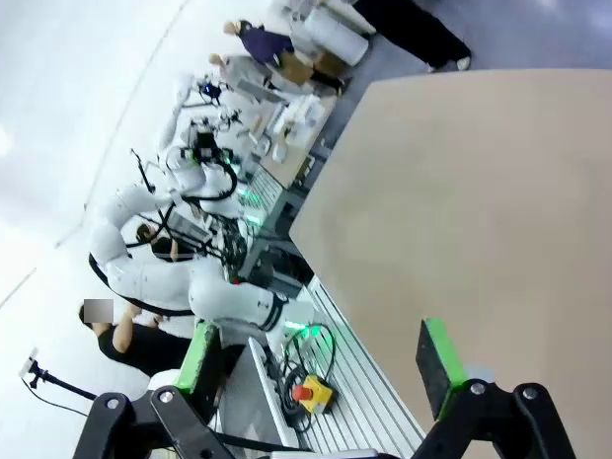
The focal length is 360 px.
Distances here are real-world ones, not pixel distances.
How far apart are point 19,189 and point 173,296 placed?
14.453 feet

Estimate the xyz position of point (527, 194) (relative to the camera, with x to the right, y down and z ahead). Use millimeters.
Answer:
(320, -51, 447)

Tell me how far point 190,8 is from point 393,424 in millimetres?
4321

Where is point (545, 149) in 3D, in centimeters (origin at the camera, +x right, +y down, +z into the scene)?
(35.8, -12.1, 44.1)

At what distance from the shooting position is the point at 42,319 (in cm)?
261.4

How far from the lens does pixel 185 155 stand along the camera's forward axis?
41.28 inches

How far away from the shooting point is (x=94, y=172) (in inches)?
154.80

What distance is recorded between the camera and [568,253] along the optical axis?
0.36m

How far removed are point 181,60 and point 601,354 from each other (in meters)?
4.38

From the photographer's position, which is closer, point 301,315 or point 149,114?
point 301,315

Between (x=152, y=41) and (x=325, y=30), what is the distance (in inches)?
77.61

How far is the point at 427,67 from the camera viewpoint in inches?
99.15

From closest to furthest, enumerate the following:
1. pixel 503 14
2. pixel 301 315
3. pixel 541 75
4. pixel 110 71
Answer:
pixel 541 75 < pixel 301 315 < pixel 503 14 < pixel 110 71

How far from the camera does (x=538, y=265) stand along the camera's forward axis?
39.1cm

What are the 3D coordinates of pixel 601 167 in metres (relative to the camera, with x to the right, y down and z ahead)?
(0.382, -0.082, 0.343)

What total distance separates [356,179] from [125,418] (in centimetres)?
90.3

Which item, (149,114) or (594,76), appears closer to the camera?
(594,76)

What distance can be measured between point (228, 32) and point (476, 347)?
4089 mm

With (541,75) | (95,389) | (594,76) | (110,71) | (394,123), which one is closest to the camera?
(594,76)

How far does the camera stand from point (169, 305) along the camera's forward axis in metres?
0.94

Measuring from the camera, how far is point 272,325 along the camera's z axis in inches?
42.75

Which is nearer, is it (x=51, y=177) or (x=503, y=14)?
(x=503, y=14)

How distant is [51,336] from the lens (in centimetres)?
252.1
